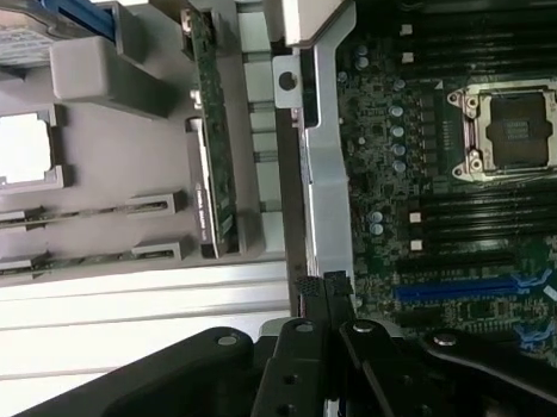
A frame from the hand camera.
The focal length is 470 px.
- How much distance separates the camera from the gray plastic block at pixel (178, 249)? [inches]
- I'd say 13.5 in.
